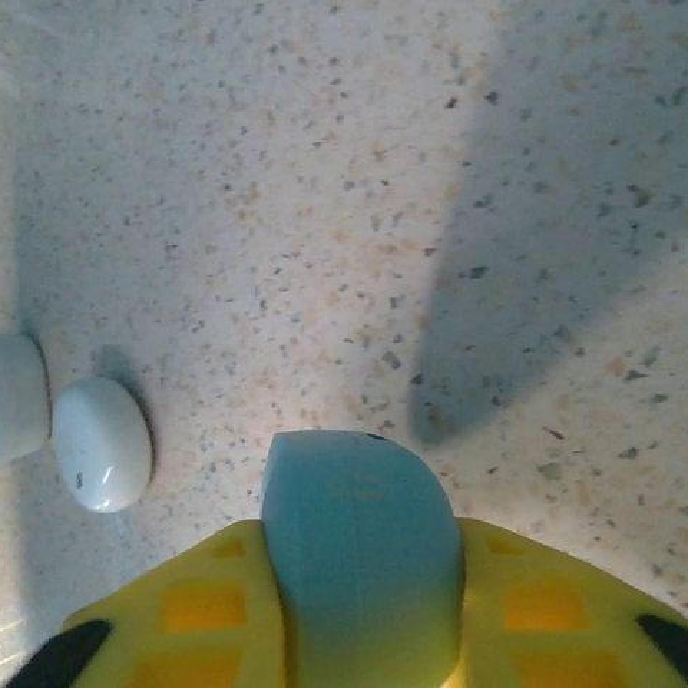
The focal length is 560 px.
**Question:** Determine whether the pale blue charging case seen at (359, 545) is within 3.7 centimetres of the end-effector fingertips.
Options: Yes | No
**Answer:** Yes

